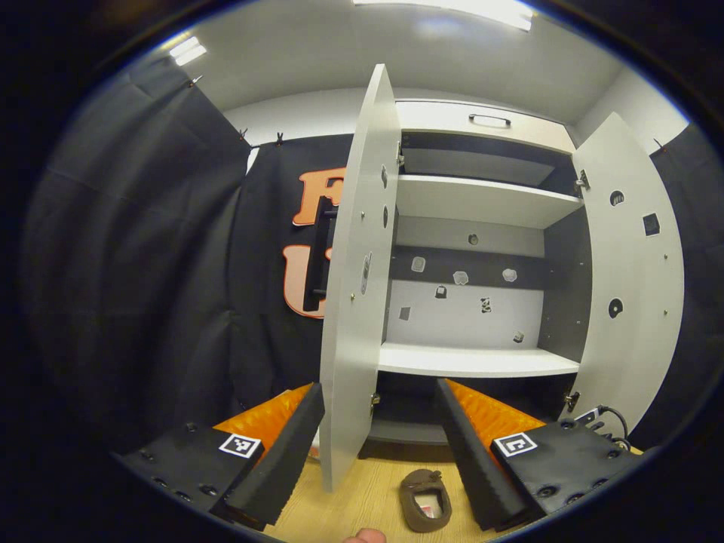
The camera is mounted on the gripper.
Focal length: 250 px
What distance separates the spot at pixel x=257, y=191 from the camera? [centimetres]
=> ~104.5 centimetres
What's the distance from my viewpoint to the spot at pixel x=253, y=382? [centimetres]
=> ~95.1 centimetres
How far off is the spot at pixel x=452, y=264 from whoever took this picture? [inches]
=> ~28.6 inches
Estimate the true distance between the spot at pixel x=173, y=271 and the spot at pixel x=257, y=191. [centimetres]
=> ~59.4 centimetres
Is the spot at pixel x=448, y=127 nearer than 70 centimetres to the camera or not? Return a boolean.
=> true
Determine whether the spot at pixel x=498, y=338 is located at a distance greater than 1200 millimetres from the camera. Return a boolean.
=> false
